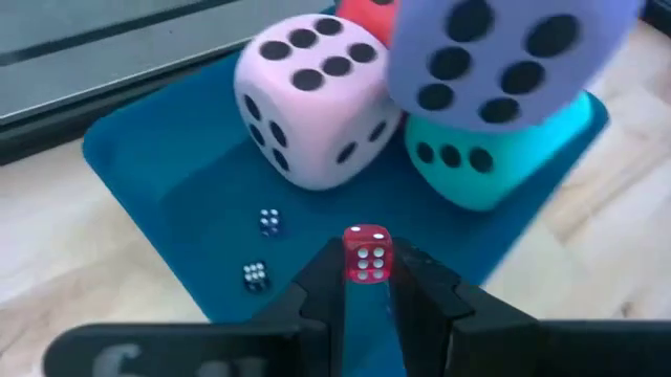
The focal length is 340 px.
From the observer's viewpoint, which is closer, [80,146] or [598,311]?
[598,311]

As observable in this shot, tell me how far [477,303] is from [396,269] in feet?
0.089

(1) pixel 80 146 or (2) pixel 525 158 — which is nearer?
(2) pixel 525 158

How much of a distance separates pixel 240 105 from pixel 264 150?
33 mm

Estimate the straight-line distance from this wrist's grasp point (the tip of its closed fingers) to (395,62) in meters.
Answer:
0.083

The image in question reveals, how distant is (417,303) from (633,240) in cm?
26.1

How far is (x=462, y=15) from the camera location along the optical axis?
0.381 ft

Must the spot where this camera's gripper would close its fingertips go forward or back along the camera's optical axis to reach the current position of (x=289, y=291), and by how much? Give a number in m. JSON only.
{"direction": "back", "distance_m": 0.040}

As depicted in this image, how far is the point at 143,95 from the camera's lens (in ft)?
0.802

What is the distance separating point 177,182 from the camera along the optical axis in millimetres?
227

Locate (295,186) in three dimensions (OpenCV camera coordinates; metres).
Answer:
(-0.029, -0.004, 0.235)

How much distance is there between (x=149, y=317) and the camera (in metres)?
0.188

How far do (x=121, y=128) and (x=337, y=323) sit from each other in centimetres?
16.6

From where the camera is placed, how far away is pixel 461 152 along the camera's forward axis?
0.201 m

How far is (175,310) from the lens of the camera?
192mm

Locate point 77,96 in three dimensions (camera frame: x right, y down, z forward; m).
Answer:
(-0.184, -0.067, 0.237)

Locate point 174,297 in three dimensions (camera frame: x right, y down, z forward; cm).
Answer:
(-9.4, 6.1, 19.5)

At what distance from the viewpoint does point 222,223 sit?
21.8 centimetres

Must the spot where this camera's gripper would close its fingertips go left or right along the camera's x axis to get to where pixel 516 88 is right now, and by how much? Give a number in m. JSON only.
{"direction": "right", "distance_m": 0.062}

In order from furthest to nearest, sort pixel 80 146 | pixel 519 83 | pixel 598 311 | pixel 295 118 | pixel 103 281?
pixel 80 146 > pixel 598 311 > pixel 103 281 > pixel 295 118 > pixel 519 83

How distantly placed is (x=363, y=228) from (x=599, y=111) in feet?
0.635

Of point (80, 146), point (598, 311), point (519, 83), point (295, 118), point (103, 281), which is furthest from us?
point (80, 146)

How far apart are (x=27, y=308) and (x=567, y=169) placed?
304 millimetres

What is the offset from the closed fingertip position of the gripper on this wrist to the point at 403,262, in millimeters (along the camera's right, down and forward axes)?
(6, -1, -24)

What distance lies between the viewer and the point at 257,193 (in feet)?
0.756

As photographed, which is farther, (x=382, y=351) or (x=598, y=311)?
(x=598, y=311)

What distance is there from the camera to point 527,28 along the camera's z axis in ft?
0.376
